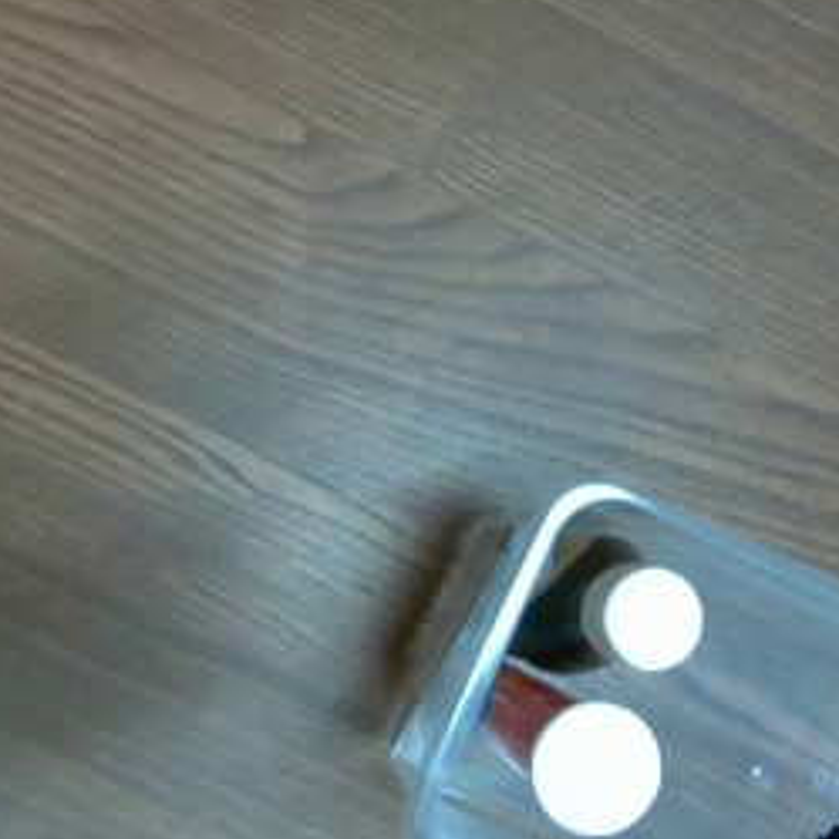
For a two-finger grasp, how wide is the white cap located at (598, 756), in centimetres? about 3.4 centimetres
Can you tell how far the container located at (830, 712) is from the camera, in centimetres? about 44.0 centimetres
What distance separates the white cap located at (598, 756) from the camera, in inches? about 11.2 inches
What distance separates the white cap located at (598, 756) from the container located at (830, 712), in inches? about 8.3 inches
